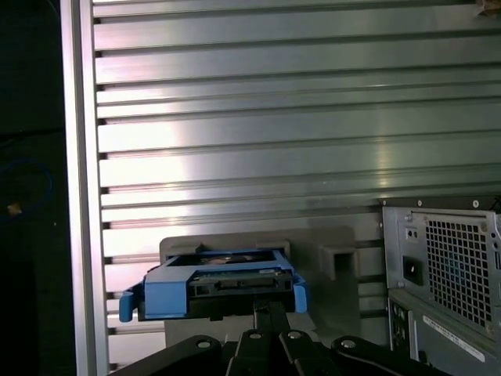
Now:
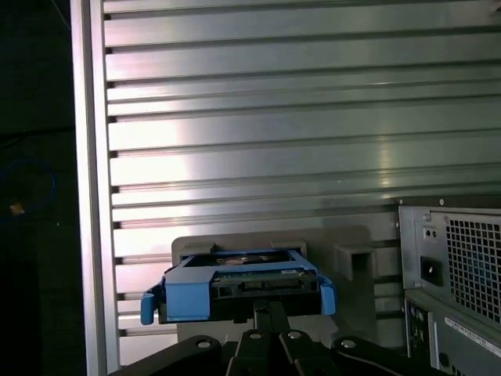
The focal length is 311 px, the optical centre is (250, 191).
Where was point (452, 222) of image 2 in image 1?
[431, 222]
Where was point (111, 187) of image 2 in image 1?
[100, 188]
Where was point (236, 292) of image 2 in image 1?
[212, 291]
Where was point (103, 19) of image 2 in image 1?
[93, 23]
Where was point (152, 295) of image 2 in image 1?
[131, 294]
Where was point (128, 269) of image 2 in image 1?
[118, 268]
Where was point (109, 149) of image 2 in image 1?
[99, 151]
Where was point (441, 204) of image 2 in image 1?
[420, 205]
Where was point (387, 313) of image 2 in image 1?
[372, 312]
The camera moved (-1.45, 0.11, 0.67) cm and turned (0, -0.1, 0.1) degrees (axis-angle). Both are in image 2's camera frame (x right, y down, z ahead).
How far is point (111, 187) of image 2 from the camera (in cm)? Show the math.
Match in image 1: (100, 188)
Lens distortion: small
With the camera's turn undone = (100, 188) rotated by (0, 0.1, -0.1) degrees = (101, 188)
Shift in x = 101 - 111 = -10 px
Pixels from centre = 101 - 250 = -149 px
Depth = (focal length * move right - pixels from centre * move ahead) / shift = (311 * (-1.45) - (-149) * 0.67) / (-10) = (-450.95 - (-99.83)) / (-10) = -351.12 / (-10) = 35.1 cm
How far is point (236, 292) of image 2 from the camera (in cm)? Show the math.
Match in image 1: (212, 291)
Lens distortion: small
With the camera's turn undone = (212, 291) rotated by (0, 0.1, -0.1) degrees = (213, 291)
Shift in x = 213 - 236 = -23 px
Pixels from centre = 213 - 250 = -37 px
Depth = (focal length * move right - pixels from centre * move ahead) / shift = (311 * (-1.45) - (-37) * 0.67) / (-23) = (-450.95 - (-24.79)) / (-23) = -426.16 / (-23) = 18.5 cm
